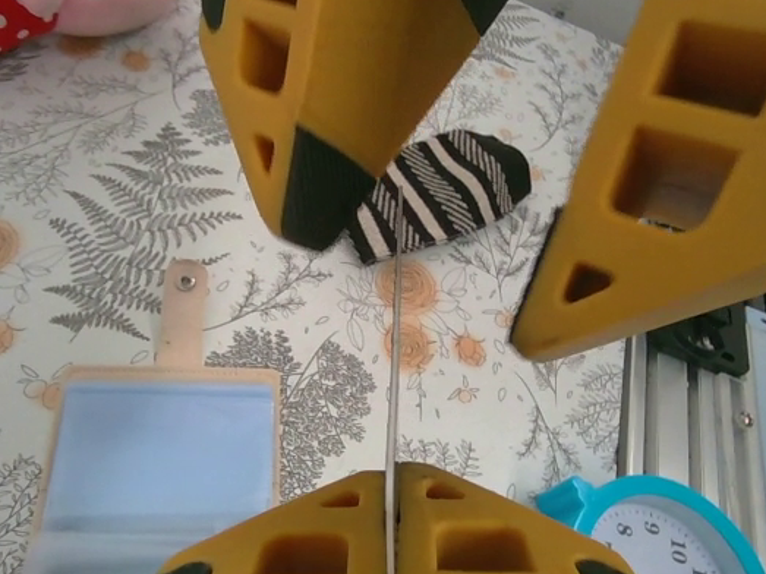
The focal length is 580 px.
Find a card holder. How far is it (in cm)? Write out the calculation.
Location: (163, 451)
Endpoints: (53, 436), (277, 487)
Size in pixels = sqrt((277 - 53)^2 + (487 - 436)^2) = 230 px
Real size ≈ 10.4 cm
Distance from the camera = focal length * real size / size in pixels = 580 * 10.4 / 230 = 26.2 cm
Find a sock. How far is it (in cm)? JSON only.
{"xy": [463, 180], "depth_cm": 39.2}
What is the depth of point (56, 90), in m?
0.37
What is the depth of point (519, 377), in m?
0.34
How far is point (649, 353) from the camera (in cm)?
37.6
